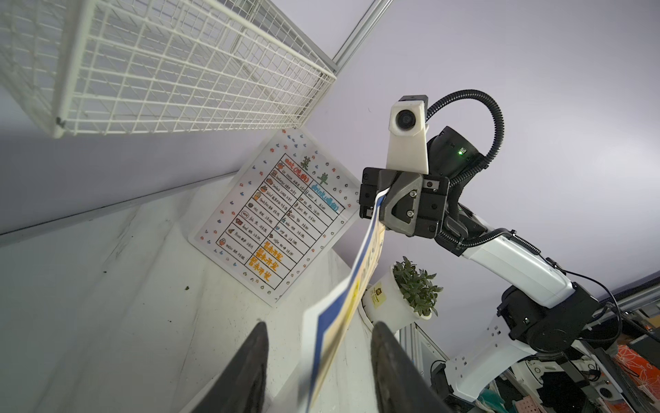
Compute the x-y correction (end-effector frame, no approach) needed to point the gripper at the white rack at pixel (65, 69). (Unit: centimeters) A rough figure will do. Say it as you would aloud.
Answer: Left by ten centimetres and up by nine centimetres
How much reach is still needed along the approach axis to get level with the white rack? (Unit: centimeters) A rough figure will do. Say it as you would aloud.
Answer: Four centimetres
